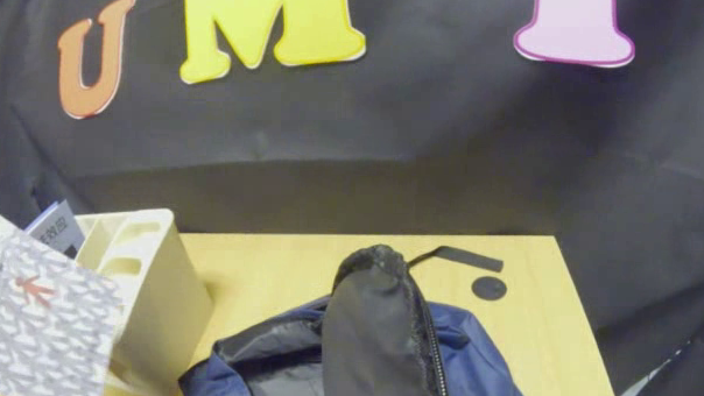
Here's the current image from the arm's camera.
est. distance the bookshelf at (x=157, y=299) to the small round black disc at (x=488, y=288): 20 in
distance from camera to the bookshelf at (x=157, y=299): 19 in
the small round black disc at (x=488, y=288) distance to camera: 22 in
sensor-to-point at (x=606, y=299) distance: 24 in
